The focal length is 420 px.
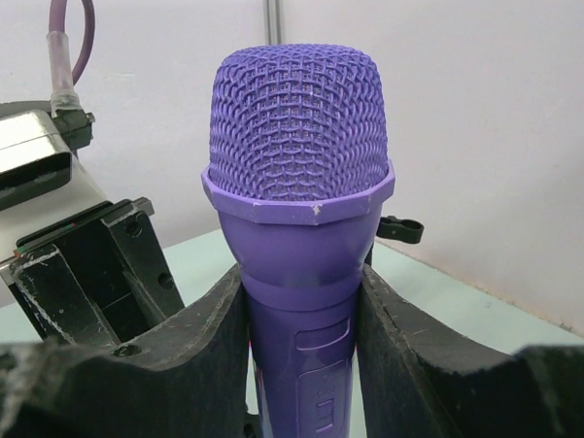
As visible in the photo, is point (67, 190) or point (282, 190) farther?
point (67, 190)

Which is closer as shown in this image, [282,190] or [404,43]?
[282,190]

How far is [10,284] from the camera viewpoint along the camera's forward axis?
193mm

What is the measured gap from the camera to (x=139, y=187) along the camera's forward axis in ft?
2.764

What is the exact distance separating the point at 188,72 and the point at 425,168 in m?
0.491

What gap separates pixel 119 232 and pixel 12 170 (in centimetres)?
5.2

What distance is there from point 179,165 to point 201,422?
33.63 inches

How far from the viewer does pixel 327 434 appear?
0.438ft

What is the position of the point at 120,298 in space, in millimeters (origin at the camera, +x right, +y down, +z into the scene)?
(-88, 41, 216)

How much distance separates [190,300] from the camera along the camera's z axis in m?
0.688

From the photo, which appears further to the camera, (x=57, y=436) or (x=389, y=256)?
(x=389, y=256)

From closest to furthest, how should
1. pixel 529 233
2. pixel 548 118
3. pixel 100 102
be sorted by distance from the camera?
pixel 548 118
pixel 529 233
pixel 100 102

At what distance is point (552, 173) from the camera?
56.3 centimetres

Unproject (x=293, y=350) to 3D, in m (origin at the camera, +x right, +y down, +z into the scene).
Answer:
(0.001, 0.036, 0.114)

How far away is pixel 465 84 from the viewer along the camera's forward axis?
0.622 metres

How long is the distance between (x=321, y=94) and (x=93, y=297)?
0.174 metres

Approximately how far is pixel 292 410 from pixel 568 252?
23.41 inches

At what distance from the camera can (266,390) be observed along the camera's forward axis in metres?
0.129

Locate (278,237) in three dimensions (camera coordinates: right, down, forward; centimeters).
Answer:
(-0.3, 0.4, 9.4)

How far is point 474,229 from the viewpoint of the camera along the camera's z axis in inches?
26.87

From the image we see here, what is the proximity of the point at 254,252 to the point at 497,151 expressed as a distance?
0.613 meters

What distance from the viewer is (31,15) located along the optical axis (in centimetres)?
64.8

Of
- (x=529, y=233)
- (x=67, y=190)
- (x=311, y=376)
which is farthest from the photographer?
(x=529, y=233)
